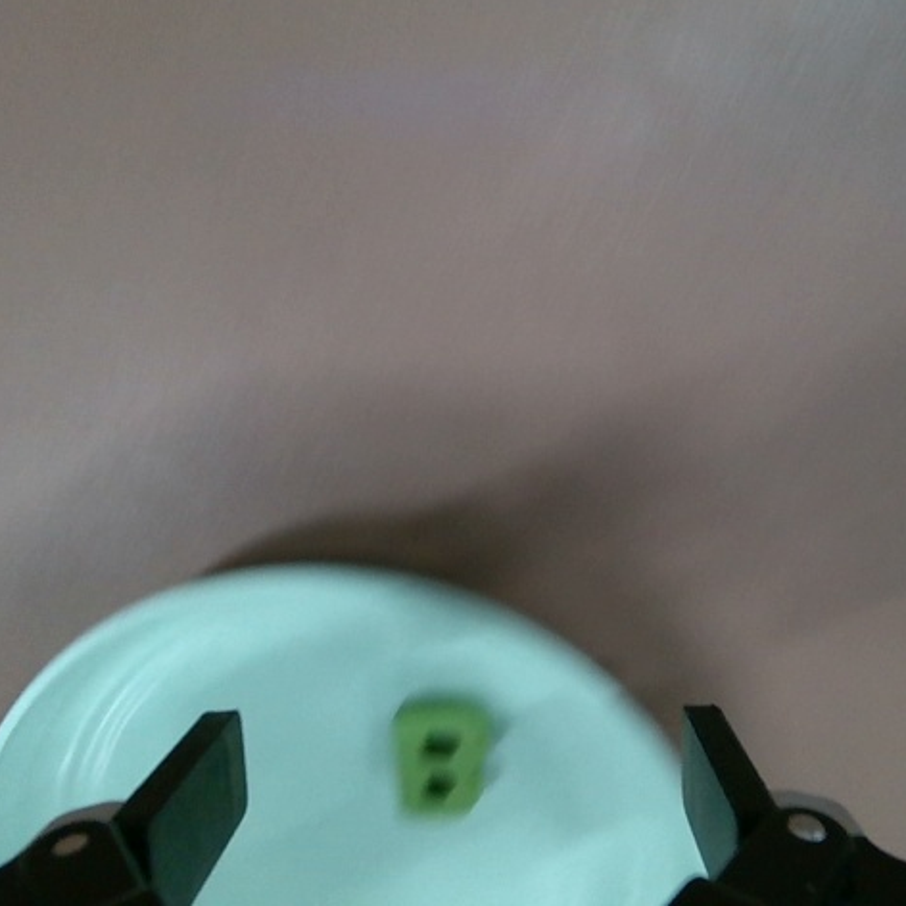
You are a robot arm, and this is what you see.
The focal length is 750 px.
How far forward of the tool tip is the mint green plate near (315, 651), along the tool axis?
1. 1.3 inches
2. 0.8 inches
3. 0.5 inches
4. 2.1 inches
Answer:
1
do i go right to grab the mint green plate?
1. Yes
2. No
Answer:
2
